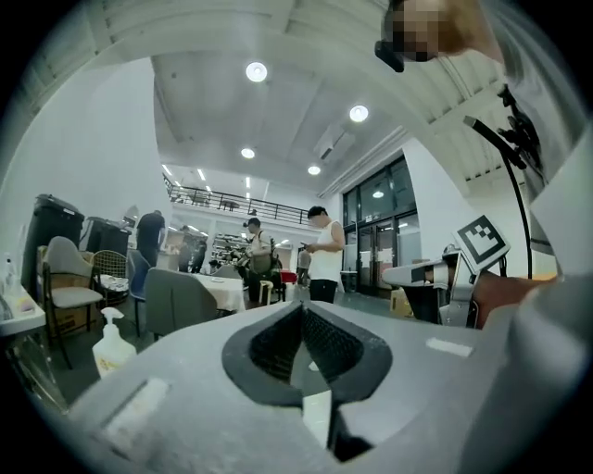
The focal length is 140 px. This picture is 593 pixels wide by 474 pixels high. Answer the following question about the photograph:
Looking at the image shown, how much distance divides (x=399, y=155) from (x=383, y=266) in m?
3.699

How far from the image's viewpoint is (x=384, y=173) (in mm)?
4421

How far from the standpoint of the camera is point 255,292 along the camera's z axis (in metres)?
1.817

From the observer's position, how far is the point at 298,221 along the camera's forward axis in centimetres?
671.0

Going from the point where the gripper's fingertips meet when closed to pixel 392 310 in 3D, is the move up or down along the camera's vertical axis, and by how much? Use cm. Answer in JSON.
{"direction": "down", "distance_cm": 160.8}

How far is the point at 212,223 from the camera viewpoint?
5135 mm

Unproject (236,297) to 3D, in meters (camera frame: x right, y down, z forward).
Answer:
(-0.523, 0.545, 1.061)

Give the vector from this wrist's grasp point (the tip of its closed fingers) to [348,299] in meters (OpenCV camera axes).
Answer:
(1.489, 1.948, 3.733)

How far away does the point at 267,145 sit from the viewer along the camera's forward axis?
5359 millimetres

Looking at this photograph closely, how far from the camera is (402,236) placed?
11.659 ft

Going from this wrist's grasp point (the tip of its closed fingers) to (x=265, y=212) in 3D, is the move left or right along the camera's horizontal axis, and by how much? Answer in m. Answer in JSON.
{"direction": "left", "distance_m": 1.583}

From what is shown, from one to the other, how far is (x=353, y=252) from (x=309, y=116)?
5.348 meters

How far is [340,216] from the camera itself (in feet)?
20.161

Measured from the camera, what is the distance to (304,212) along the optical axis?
6846mm

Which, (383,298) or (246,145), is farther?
(246,145)

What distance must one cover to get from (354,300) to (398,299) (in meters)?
1.540

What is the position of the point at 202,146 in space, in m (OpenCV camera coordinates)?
(-4.400, -3.950, 5.049)

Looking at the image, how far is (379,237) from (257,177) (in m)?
6.268

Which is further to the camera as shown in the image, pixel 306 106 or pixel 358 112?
pixel 306 106

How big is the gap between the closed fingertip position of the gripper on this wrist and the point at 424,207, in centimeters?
402.8

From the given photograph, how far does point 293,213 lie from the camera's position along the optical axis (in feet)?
22.160

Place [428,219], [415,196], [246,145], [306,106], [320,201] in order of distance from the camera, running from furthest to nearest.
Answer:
1. [320,201]
2. [246,145]
3. [306,106]
4. [415,196]
5. [428,219]

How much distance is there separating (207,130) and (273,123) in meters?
2.790

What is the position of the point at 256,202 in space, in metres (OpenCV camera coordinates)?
(-2.042, -1.476, 6.456)

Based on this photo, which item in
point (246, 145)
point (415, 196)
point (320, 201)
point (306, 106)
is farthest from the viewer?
point (320, 201)

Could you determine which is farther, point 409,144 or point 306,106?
point 306,106

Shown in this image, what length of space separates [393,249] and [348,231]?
2.303m
